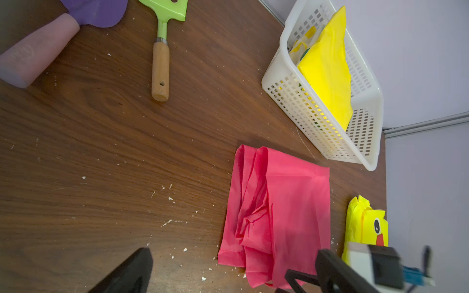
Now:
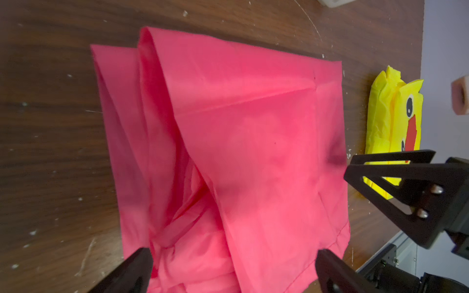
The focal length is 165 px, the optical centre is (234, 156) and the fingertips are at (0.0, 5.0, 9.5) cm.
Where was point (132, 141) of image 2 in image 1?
[243, 178]
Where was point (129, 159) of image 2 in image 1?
[239, 186]
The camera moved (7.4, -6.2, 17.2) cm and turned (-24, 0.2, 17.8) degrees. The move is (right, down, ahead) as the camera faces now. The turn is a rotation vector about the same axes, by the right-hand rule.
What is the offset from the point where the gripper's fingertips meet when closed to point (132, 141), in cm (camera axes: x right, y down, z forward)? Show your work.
Same point in image 1: (243, 178)
Lens distortion: small
Without the rotation = (243, 178) rotated by (24, -0.2, -17.8) degrees = (238, 105)
Disparity in x = 238 - 132 = 106 px
Pixels from centre = 238 - 234 = 4 px
Depth = (focal length * move right - pixels from centre * move ahead) / disparity = (165 * 7.4 - 4 * 17.2) / 106 = (1221 - 68.8) / 106 = 1152.2 / 106 = 10.9 cm
Right of the camera = (x - centre x) * depth / focal length = (132 - 234) * 10.9 / 165 = -6.7 cm
Down from the camera = (y - centre y) * depth / focal length = (141 - 156) * 10.9 / 165 = -1.0 cm
From the fingertips = (right, down, depth) - fingertips = (-6.7, -1.0, 10.9) - (0.0, 5.0, 9.5) = (-6.7, -6.0, 1.4) cm
If I closed now, would that point be between the fingertips? no
